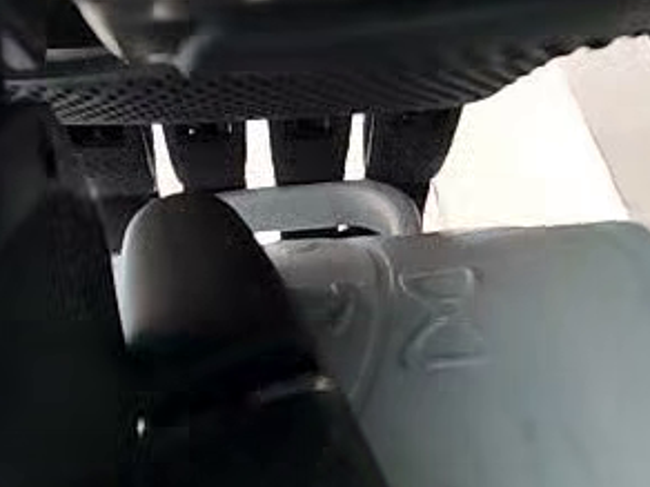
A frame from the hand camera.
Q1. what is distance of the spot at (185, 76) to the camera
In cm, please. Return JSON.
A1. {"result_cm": 7.5}

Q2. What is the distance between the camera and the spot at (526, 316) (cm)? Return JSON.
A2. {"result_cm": 7.9}

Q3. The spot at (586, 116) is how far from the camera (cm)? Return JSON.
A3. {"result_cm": 28.4}

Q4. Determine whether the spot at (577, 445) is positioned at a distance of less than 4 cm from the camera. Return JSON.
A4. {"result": false}

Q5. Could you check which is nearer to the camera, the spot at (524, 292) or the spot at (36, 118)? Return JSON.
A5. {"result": "spot at (36, 118)"}

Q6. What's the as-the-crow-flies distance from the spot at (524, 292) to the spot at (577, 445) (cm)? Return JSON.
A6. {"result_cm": 1.8}

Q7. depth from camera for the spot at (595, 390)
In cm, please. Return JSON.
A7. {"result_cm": 7.5}

